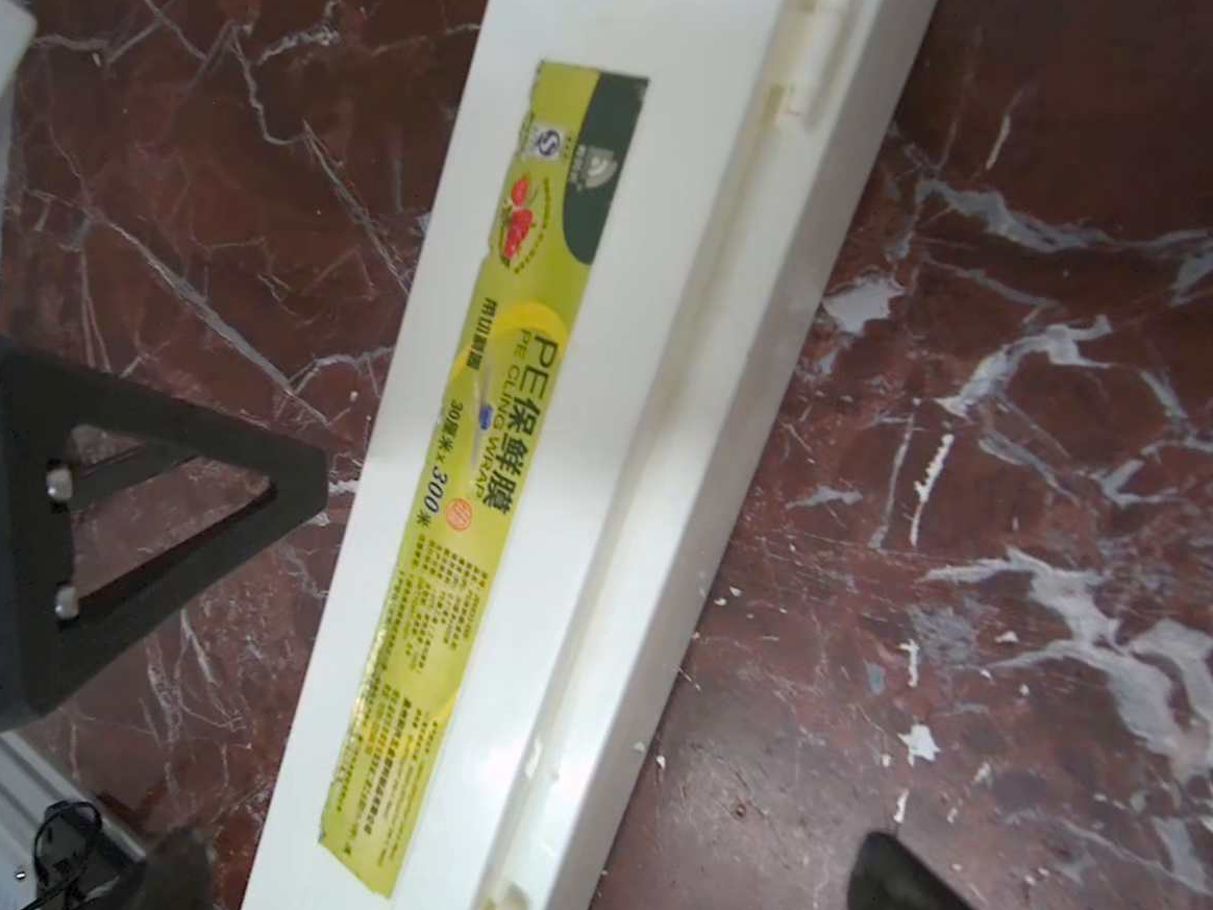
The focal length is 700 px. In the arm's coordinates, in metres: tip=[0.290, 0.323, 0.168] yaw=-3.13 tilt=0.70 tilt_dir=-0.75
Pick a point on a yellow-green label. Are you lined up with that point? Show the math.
Yellow-green label: pixel (577, 127)
Going straight down, the gripper lands at: (779, 624)
Gap right in the picture ≈ -0.028 m
Gap up in the picture ≈ 0.122 m
Picture right, in the arm's axes = (cos(yaw), sin(yaw)) = (cos(-3.13), sin(-3.13)) = (-1.000, -0.012)
Picture up, in the arm's axes = (-sin(yaw), cos(yaw)) = (0.012, -1.000)
Move = gap right * picture right + gap up * picture up = -0.028 * (-1.000, -0.012) + 0.122 * (0.012, -1.000) = (0.029, -0.122) m
New position = tip + move = (0.290, 0.323) + (0.029, -0.122) = (0.319, 0.201) m
Length of the move = sqrt(0.029^2 + (-0.122)^2) = 0.125 m
Lined up (within 0.02 m)? 0.125 >= 0.02, so no
